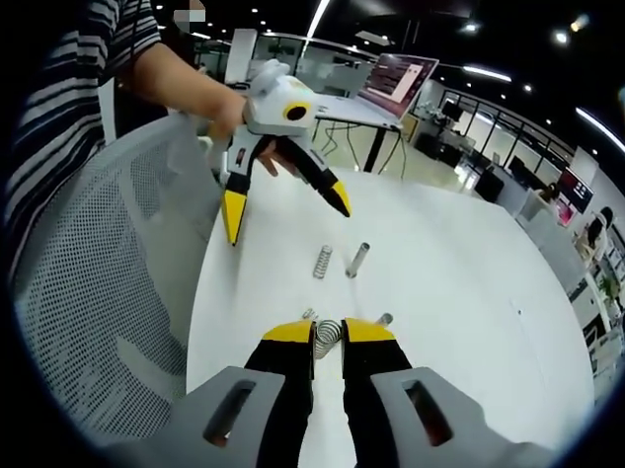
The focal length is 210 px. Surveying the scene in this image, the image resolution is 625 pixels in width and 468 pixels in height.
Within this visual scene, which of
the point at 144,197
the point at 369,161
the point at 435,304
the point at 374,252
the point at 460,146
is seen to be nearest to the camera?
the point at 144,197

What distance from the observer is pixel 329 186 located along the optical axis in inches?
10.32

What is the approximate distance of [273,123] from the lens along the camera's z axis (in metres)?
0.20

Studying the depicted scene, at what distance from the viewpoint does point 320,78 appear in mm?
4101

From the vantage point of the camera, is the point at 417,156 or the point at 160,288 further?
the point at 417,156

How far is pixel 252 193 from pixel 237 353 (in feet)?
0.96

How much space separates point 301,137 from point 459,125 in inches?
233.08

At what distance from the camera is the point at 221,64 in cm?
339.7

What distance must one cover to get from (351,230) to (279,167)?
25.1 cm

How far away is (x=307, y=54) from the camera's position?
3.76 metres

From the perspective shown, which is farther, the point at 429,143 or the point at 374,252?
the point at 429,143

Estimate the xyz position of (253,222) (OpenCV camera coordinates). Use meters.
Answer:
(-0.095, -0.018, 0.328)

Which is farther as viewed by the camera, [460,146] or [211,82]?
[460,146]

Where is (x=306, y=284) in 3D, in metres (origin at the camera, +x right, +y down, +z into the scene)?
(-0.008, 0.065, 0.261)

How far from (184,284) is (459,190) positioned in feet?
13.04

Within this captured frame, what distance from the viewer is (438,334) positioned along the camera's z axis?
0.748 feet

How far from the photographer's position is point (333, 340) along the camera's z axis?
11.6cm

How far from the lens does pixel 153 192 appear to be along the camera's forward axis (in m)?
0.21

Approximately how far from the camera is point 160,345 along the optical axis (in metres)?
0.17

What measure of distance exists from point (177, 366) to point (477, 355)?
0.41 meters

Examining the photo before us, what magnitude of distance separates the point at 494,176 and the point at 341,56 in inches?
176.75

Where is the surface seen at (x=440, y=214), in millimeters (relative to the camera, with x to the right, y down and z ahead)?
(347, -51, 490)

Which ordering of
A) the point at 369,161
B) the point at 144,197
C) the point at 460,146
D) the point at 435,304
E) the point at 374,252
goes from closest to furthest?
the point at 144,197
the point at 435,304
the point at 374,252
the point at 369,161
the point at 460,146
